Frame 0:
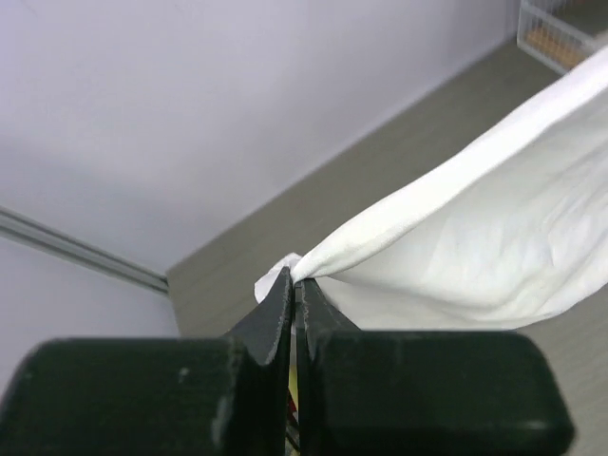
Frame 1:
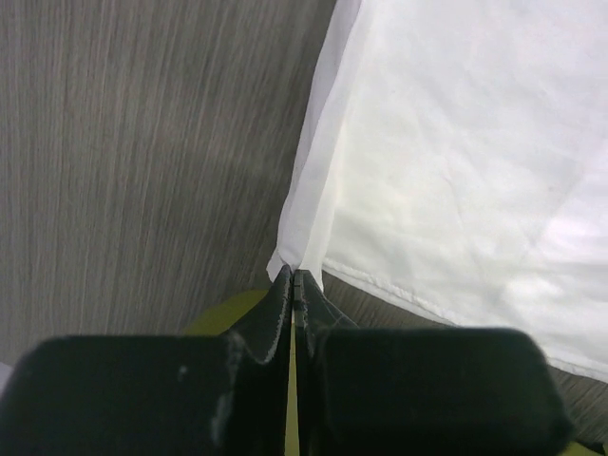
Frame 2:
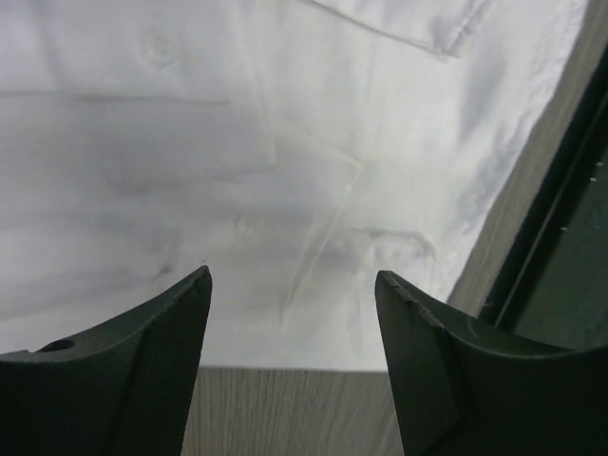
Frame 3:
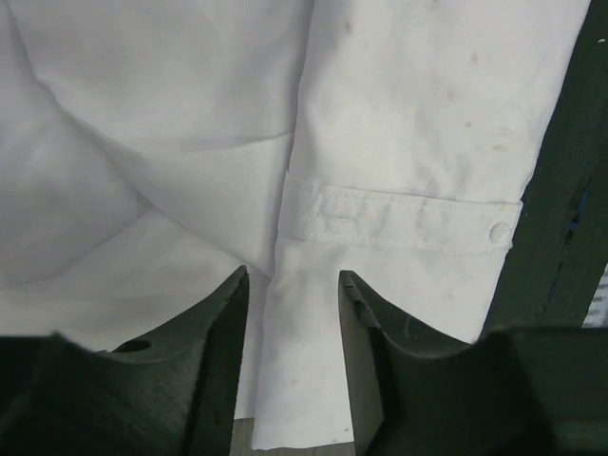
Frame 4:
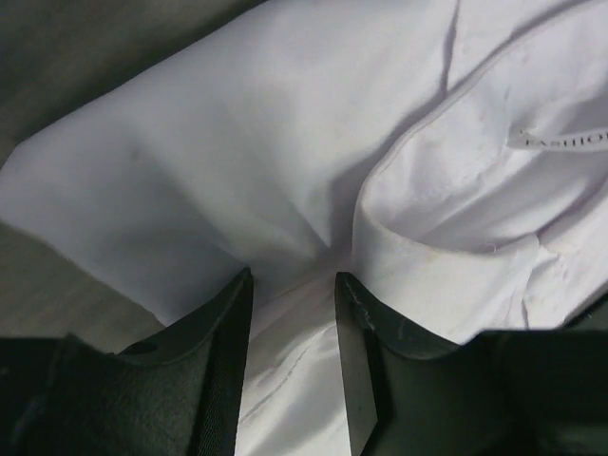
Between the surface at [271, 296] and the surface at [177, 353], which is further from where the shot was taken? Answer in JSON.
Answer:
{"estimate": "surface at [271, 296]"}
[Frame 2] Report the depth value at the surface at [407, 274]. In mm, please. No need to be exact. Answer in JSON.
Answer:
{"estimate_mm": 202}
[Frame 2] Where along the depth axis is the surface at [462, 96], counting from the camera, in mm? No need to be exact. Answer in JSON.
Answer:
{"estimate_mm": 159}
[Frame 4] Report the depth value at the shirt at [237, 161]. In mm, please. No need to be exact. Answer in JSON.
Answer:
{"estimate_mm": 114}
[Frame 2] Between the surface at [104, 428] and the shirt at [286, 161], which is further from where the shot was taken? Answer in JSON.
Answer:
{"estimate": "shirt at [286, 161]"}
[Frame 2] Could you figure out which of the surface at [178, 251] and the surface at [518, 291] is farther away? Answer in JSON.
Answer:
{"estimate": "surface at [518, 291]"}
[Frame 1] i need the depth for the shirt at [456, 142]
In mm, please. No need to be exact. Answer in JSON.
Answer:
{"estimate_mm": 200}
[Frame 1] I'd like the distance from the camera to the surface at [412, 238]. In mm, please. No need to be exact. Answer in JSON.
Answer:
{"estimate_mm": 225}
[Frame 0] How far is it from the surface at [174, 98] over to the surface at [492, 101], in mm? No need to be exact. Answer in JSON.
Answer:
{"estimate_mm": 532}
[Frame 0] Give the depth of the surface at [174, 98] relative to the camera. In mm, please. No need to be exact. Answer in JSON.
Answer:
{"estimate_mm": 525}
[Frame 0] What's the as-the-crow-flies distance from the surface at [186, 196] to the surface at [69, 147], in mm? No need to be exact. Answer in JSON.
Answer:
{"estimate_mm": 199}
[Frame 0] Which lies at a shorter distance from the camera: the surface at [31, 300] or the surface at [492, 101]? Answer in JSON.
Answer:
{"estimate": "surface at [31, 300]"}
